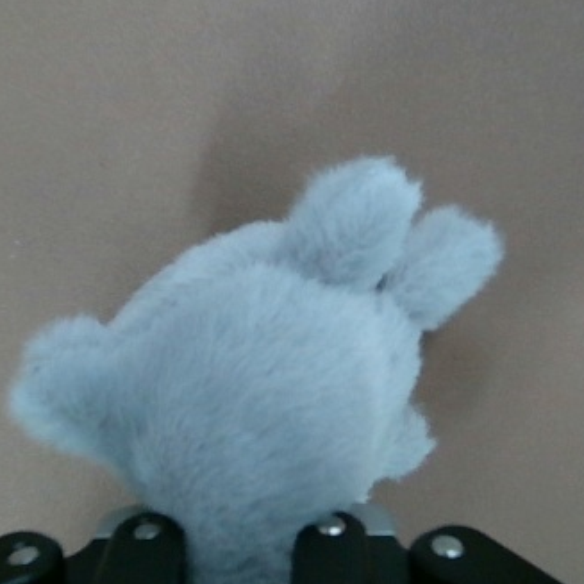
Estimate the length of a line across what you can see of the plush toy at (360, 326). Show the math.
Actual size ≈ 9.7 cm
Endpoints: (141, 501), (488, 225)
Apparent size = √((488 - 141)² + (501 - 225)²) = 443 px
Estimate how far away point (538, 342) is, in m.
0.195
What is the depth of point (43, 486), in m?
0.208
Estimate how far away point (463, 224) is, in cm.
16.4
